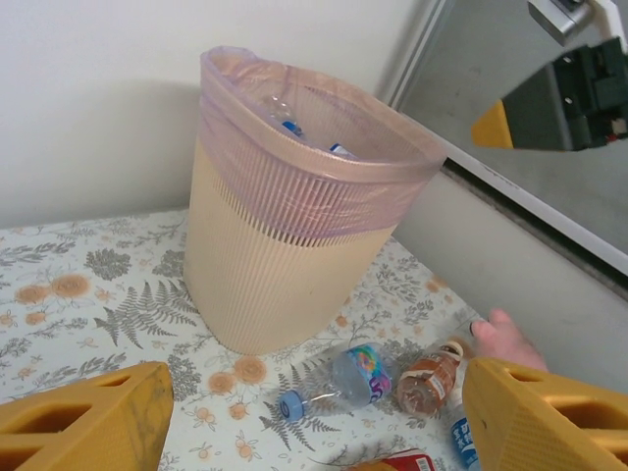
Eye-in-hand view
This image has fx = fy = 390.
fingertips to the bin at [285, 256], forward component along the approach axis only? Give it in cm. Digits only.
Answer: 27.3
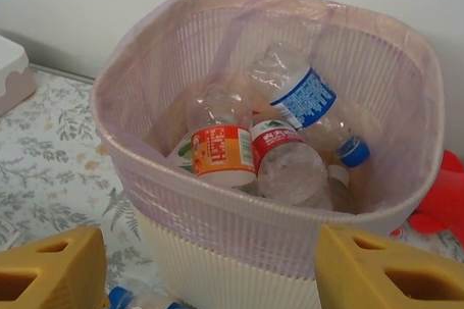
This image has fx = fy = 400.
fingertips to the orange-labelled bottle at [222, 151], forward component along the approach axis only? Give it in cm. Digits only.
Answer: 22.6
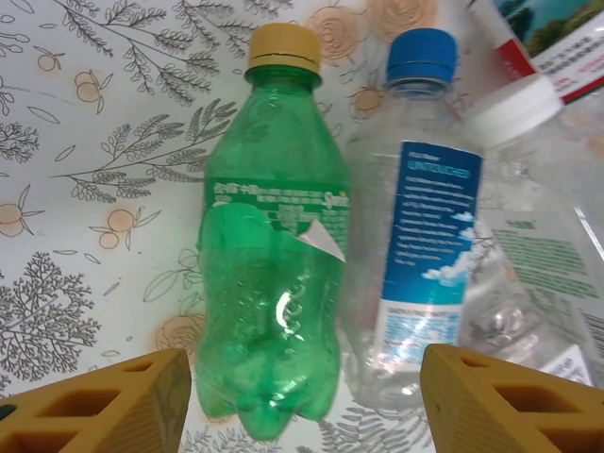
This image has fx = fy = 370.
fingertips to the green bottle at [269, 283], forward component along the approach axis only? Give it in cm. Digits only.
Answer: 4.3
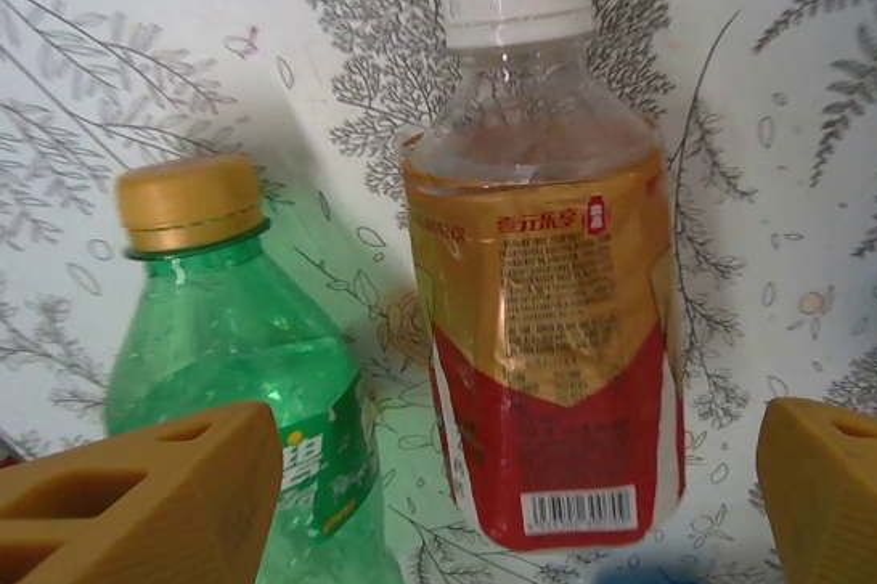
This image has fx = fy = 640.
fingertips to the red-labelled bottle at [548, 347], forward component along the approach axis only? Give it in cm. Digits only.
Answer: 2.9
